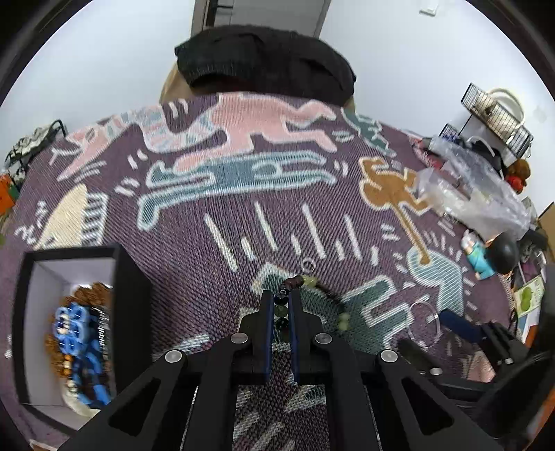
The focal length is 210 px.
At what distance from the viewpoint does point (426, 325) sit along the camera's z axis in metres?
0.168

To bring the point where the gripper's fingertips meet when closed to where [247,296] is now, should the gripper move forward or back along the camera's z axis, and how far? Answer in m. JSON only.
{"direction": "forward", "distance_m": 0.025}

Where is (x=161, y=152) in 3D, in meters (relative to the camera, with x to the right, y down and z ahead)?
(-0.149, -0.113, 0.224)

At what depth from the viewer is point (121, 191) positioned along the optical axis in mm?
181

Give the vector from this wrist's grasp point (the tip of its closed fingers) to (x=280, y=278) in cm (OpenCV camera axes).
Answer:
(0.1, -0.5, 3.8)

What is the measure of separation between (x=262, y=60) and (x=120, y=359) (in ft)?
1.932

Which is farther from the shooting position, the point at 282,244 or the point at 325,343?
the point at 282,244

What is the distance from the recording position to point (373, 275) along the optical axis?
0.188 meters

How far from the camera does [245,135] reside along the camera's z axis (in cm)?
27.0

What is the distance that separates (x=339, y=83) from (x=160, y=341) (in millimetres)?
609

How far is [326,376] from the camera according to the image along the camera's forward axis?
63mm

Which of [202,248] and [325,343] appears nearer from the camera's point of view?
[325,343]

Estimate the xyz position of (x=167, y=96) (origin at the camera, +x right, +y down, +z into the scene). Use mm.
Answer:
(-261, -338, 364)

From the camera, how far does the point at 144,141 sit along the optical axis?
0.232 metres

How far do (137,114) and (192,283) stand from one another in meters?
0.281

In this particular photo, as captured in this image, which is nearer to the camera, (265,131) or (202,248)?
(202,248)

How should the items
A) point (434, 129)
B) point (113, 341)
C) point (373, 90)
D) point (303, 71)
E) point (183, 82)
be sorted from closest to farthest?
point (113, 341)
point (183, 82)
point (303, 71)
point (434, 129)
point (373, 90)

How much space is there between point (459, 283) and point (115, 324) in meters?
0.350

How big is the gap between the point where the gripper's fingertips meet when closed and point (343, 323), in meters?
0.066

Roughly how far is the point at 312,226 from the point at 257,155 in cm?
11.7

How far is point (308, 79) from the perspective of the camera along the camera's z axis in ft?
1.341

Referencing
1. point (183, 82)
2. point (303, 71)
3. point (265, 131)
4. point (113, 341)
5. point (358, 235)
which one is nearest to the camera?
point (113, 341)

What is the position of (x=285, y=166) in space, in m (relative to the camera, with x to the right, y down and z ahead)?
(0.007, -0.090, 0.246)

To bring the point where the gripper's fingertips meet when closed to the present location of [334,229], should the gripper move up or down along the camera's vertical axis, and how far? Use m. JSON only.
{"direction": "up", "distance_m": 0.046}

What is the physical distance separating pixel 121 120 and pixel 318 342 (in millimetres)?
368

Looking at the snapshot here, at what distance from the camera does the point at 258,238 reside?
0.185m

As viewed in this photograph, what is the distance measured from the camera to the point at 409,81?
0.632 meters
